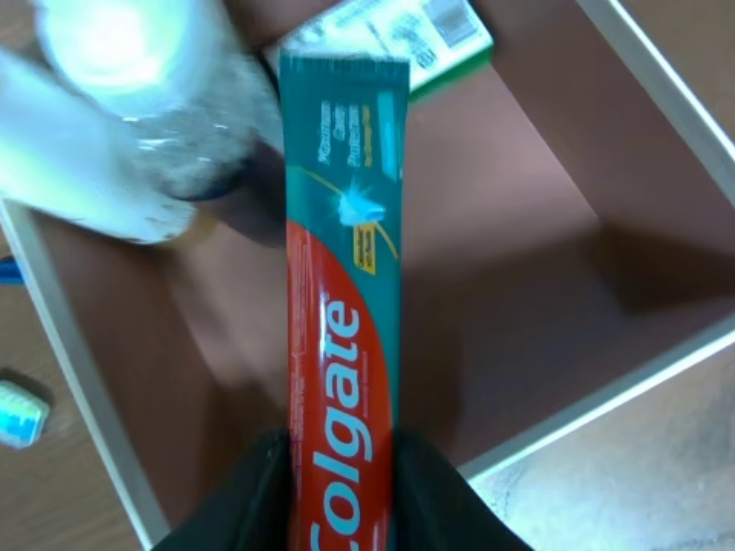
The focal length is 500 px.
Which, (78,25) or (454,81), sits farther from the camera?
(454,81)

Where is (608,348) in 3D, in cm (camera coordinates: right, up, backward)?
(9.6, -2.9, -20.6)

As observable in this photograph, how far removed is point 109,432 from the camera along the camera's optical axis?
0.14m

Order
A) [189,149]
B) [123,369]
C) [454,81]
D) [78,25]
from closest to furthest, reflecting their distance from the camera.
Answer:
[78,25]
[189,149]
[123,369]
[454,81]

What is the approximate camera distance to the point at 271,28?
0.735 ft

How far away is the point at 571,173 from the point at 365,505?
18.6 centimetres

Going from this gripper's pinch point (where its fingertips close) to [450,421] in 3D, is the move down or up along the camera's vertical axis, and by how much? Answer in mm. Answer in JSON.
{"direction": "down", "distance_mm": 29}

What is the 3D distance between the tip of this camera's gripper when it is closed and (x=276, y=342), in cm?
13.9

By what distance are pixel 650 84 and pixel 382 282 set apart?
0.364 feet

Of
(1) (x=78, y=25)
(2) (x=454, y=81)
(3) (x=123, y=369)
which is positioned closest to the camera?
(1) (x=78, y=25)

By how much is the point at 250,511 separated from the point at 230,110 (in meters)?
0.12

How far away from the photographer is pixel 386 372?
80mm

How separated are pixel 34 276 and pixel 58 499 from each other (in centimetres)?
14.8

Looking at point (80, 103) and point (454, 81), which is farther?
point (454, 81)

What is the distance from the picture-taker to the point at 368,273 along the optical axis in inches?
3.14

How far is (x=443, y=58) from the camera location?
0.21 m

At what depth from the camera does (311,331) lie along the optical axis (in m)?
0.08

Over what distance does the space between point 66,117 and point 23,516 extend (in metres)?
0.22

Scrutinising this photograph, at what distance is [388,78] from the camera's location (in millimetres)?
80

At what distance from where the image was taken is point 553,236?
22.1 centimetres

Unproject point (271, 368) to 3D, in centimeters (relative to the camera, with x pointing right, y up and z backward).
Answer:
(-4.5, -4.3, -22.9)

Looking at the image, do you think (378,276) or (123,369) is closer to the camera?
(378,276)

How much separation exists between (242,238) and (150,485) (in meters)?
0.12

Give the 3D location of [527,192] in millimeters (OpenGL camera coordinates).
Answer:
(70, 37, -225)

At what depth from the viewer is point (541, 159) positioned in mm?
226

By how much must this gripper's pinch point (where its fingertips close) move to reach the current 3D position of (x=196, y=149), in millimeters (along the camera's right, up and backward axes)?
(-41, 70, -45)

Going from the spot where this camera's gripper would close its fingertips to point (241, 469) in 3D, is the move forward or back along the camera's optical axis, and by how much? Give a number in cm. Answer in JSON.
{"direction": "back", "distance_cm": 2.1}
